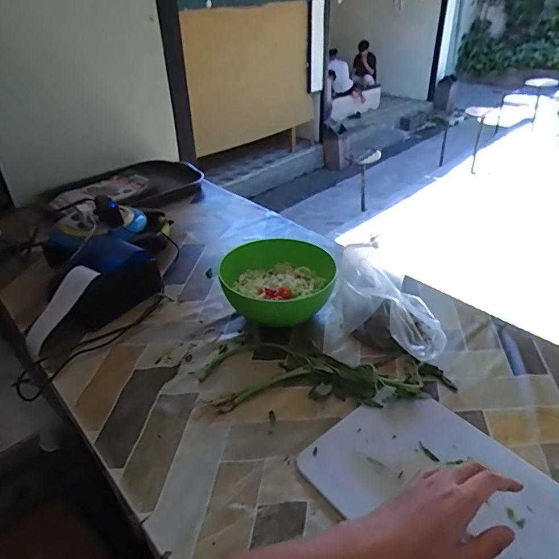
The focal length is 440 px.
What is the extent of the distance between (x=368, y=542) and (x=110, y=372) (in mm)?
449

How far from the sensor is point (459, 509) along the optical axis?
33.4 centimetres

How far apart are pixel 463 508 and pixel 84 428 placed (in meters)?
0.45

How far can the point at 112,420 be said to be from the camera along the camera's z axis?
1.854 ft

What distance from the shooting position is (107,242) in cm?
81.5

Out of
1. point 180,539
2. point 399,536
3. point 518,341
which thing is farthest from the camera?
point 518,341

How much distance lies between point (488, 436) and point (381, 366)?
158 millimetres

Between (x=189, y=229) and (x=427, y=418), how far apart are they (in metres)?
0.66

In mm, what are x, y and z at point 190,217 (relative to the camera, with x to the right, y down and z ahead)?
(-214, -149, 1053)

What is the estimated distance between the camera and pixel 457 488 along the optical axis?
0.34 metres

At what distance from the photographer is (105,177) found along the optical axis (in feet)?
3.98

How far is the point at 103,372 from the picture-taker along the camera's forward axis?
0.64 m

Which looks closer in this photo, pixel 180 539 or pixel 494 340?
pixel 180 539

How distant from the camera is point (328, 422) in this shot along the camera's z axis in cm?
55.3

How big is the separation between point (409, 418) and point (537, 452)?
0.15 metres

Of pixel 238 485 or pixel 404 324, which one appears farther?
pixel 404 324

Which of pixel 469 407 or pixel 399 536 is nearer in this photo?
pixel 399 536

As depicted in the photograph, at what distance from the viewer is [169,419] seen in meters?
0.56

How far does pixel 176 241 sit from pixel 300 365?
1.449 ft

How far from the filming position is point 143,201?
1.12 meters

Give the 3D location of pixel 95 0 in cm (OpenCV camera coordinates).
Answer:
(-37.7, -57.2, 89.7)

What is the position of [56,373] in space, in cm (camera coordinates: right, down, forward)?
(-31.8, 13.4, 62.6)

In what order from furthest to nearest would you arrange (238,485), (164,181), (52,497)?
(164,181) → (52,497) → (238,485)
